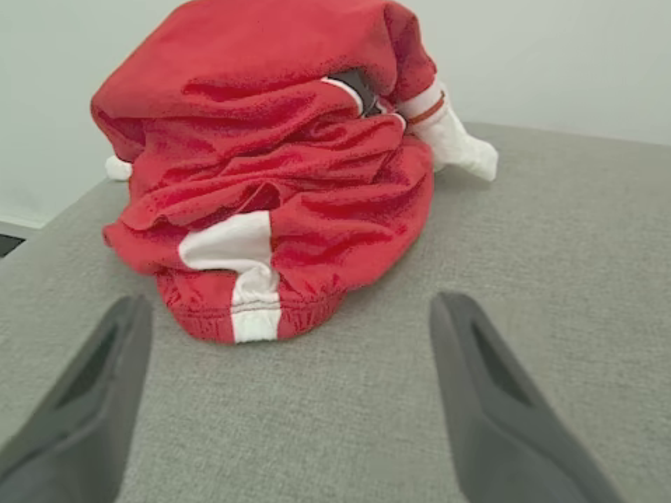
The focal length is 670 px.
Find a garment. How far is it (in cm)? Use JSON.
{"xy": [280, 140], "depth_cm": 30.6}
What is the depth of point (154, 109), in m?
0.31
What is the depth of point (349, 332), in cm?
29.2
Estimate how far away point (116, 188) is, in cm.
45.7
